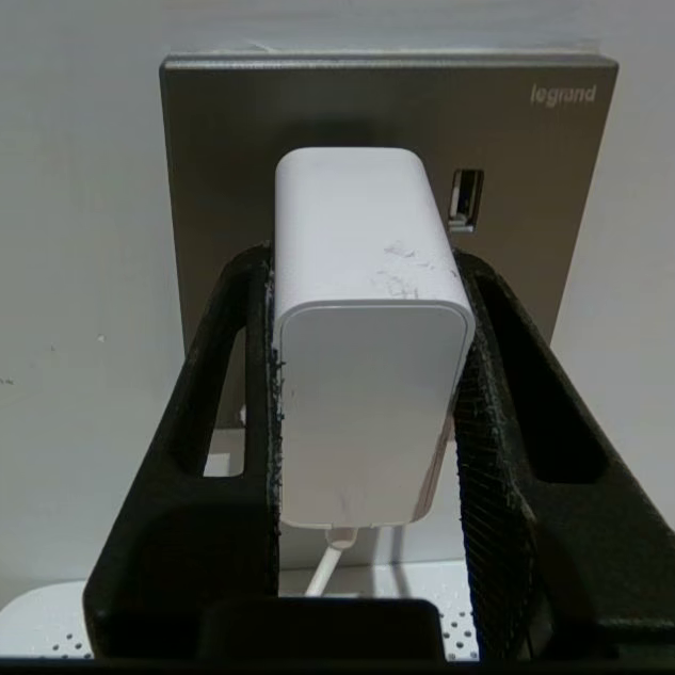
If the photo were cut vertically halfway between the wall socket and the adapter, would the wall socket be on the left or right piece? Left
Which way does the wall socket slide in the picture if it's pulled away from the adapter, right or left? Left
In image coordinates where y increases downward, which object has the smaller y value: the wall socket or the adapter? The wall socket
